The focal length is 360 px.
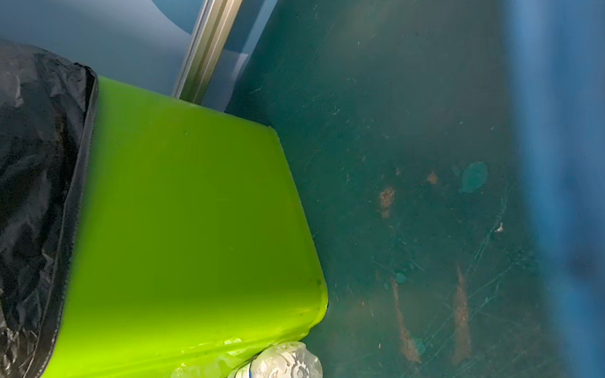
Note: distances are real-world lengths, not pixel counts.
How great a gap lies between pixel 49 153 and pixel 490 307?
29.2cm

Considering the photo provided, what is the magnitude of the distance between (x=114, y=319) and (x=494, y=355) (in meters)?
0.230

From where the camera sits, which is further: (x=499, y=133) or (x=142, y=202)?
(x=142, y=202)

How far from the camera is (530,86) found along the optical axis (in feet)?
0.727

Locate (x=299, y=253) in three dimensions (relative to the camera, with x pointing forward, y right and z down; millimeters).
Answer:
(331, -4, 56)

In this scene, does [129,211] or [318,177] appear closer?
[129,211]

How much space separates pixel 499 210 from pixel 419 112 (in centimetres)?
8.9

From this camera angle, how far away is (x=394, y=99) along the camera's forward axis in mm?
296

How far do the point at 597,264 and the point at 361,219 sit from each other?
0.506ft

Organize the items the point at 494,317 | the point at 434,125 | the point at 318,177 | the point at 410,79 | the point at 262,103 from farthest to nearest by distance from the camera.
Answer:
the point at 262,103 > the point at 318,177 > the point at 410,79 > the point at 434,125 > the point at 494,317

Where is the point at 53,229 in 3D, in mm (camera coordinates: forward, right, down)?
(205, -153, 23)

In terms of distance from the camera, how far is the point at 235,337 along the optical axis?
0.892ft

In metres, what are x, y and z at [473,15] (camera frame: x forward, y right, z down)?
(0.254, 0.110, -0.105)

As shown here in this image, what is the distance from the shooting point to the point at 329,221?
338 mm

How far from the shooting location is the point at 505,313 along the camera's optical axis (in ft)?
0.708

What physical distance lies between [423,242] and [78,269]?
0.230 metres

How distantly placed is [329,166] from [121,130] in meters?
0.186

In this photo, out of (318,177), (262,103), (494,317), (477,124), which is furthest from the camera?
(262,103)

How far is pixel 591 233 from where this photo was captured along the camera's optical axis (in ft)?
0.628

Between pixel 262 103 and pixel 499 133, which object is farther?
pixel 262 103

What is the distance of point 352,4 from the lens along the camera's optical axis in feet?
1.135

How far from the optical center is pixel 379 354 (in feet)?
0.916

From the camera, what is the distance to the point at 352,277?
1.016 feet
